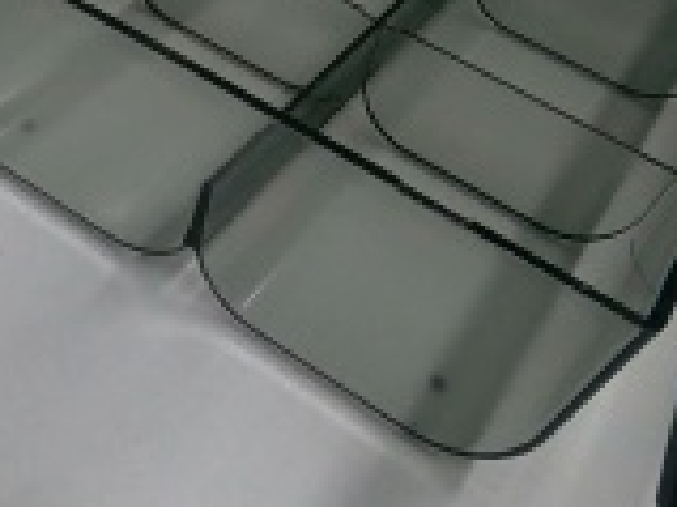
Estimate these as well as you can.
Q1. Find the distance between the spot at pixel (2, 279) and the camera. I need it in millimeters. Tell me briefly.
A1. It's 152 mm away.

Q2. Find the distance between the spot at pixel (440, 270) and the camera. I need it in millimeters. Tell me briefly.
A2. It's 129 mm away.

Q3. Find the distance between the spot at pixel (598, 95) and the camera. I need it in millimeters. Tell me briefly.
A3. It's 234 mm away.

